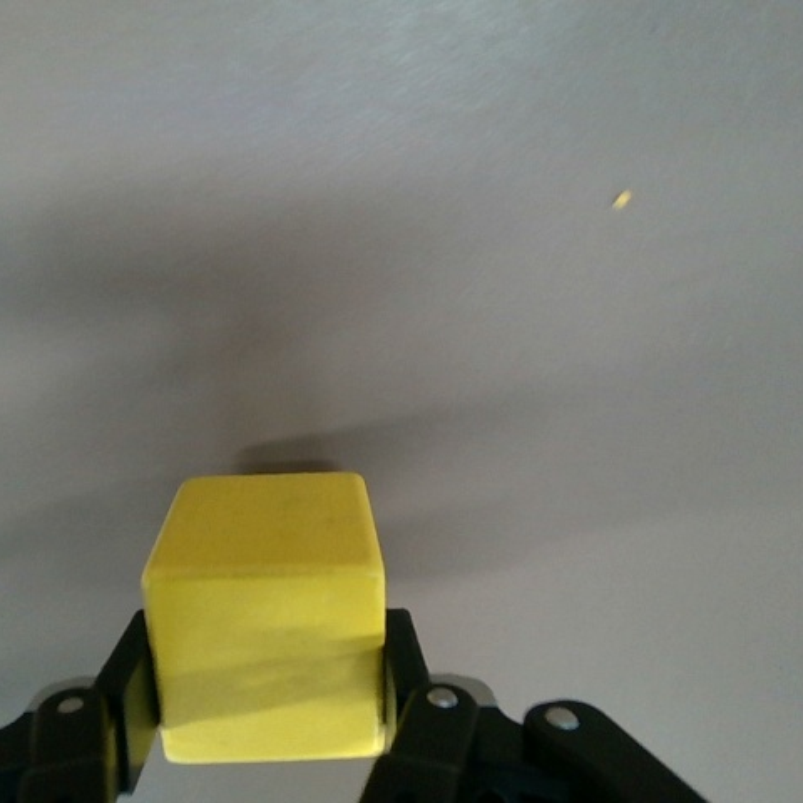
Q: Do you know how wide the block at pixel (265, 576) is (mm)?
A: To grasp the block at pixel (265, 576), the gripper must open about 49 millimetres.
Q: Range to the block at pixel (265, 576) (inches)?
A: The range from the camera to the block at pixel (265, 576) is 5.2 inches.
